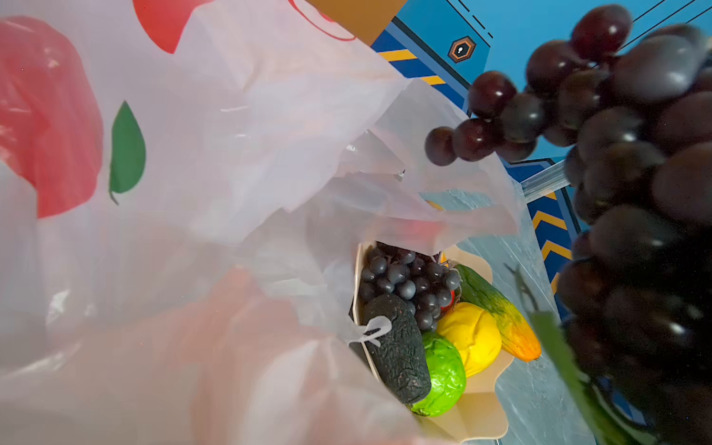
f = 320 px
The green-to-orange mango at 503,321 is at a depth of 375 millimetres.
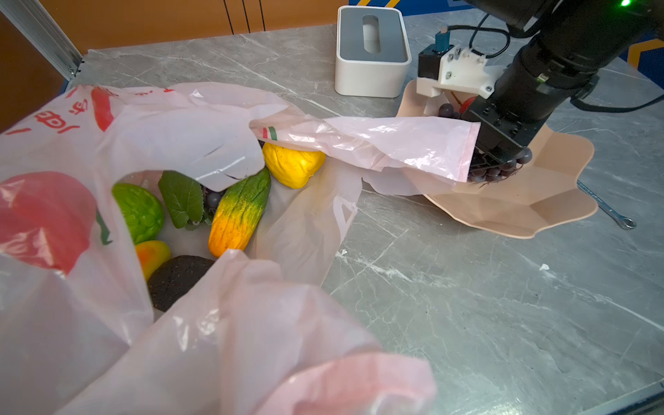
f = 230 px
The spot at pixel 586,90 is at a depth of 193 millimetres.
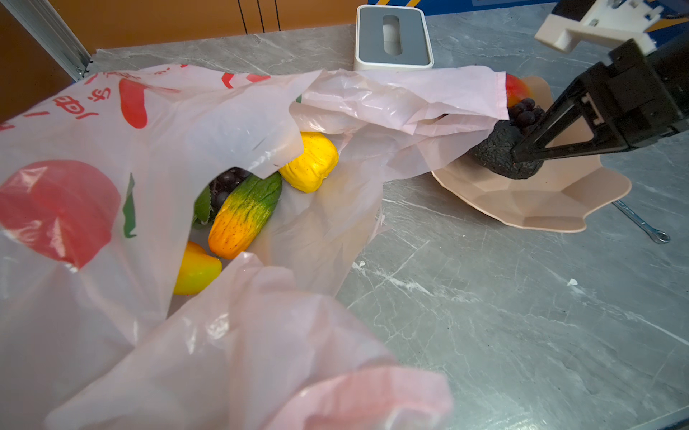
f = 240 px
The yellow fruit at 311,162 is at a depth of 284 millimetres.
